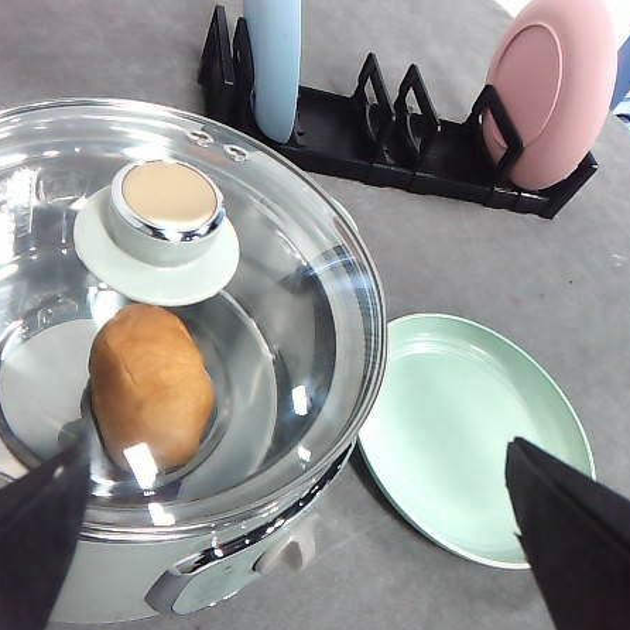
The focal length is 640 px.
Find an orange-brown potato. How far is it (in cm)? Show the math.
Location: (150, 383)
Edge pixels: (91, 385), (212, 385)
Span in pixels = 212 - 91 = 121 px
Actual span ≈ 6.2 cm
Distance = focal length * actual span / span in pixels = 640 * 6.2 / 121 = 32.8 cm
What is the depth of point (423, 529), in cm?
42.3
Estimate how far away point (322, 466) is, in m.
0.285
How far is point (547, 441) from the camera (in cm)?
52.9
